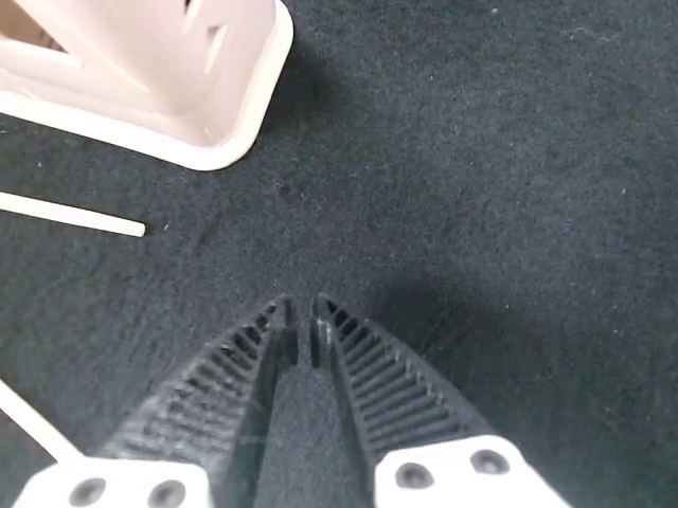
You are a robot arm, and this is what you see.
Measure how much further back the spot at (159, 188) is relative to the spot at (171, 472). I need it in inches. Roughly is fine.
4
Measure how much further back the spot at (28, 187) is relative to the spot at (391, 368). I need it in inches. Roughly is fine.
3
Measure how much further back the spot at (521, 46) is relative to the spot at (622, 437). I need it in inches. Roughly is fine.
1
I'd like to know the distance between the spot at (159, 188) and the spot at (28, 187). I need it in inches. Roughly is fine.
2
Find the distance between the spot at (329, 140) and the camera. I need it in inches. Roughly is fine.
7
